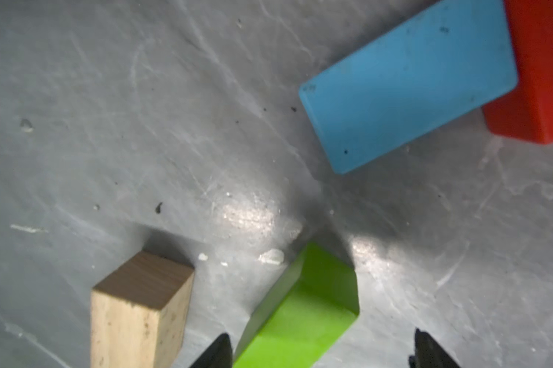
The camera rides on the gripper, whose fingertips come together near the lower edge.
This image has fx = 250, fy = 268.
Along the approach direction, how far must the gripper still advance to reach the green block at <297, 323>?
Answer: 0.9 cm.
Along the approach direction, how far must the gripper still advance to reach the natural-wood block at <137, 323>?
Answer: 1.2 cm.
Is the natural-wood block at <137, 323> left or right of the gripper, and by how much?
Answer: Left 7.7 cm.
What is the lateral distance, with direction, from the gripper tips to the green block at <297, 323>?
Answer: Left 0.7 cm.
